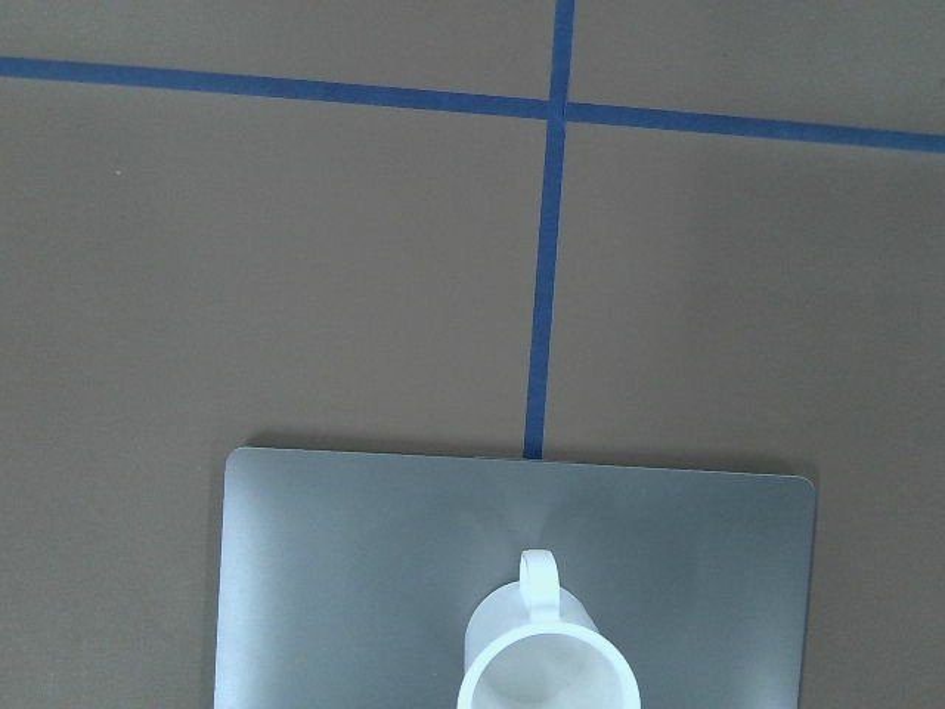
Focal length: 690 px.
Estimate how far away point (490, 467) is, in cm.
35.5
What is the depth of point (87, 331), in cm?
35.3
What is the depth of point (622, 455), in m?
0.367
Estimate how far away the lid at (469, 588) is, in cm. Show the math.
Physical span ≈ 30.4 cm
Endpoints: (221, 577), (806, 603)
Apparent span = sqrt((806 - 221)^2 + (603 - 577)^2) = 586 px
Distance = focal length * physical span / apparent span = 690 * 30.4 / 586 = 35.8 cm
